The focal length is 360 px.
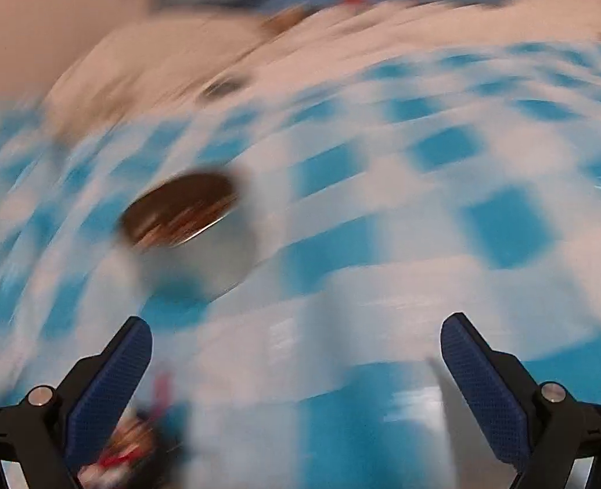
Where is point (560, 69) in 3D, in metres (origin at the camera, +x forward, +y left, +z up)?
(0.339, -0.349, 0.225)

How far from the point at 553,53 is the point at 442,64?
191 mm

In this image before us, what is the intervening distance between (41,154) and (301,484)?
0.567 metres

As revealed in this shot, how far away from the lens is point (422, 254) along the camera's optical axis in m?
0.172

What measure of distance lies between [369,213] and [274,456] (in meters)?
0.144

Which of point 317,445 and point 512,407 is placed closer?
point 512,407

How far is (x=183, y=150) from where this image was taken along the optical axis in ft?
1.379

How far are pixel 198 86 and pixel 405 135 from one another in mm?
587

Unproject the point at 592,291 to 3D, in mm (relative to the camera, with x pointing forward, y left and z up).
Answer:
(135, -148, -26)

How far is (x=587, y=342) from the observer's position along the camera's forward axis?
4.79 inches

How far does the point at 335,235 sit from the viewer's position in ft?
0.683

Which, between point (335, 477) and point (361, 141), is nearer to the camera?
point (335, 477)

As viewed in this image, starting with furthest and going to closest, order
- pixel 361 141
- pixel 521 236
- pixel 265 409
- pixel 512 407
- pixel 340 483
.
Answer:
pixel 361 141, pixel 521 236, pixel 265 409, pixel 340 483, pixel 512 407

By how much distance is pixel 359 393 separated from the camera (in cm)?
13.8

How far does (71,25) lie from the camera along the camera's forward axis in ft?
2.821

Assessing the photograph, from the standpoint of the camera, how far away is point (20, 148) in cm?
43.4

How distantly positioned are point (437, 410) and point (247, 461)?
7.9 centimetres

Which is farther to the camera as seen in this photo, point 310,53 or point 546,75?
point 310,53

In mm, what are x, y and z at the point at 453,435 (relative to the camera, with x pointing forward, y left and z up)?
(112, -57, -73)

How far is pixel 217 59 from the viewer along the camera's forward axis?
80.4 centimetres

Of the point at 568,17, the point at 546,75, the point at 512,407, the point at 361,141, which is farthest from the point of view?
the point at 568,17

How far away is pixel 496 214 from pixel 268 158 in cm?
21.1

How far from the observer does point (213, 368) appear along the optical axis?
6.82 inches
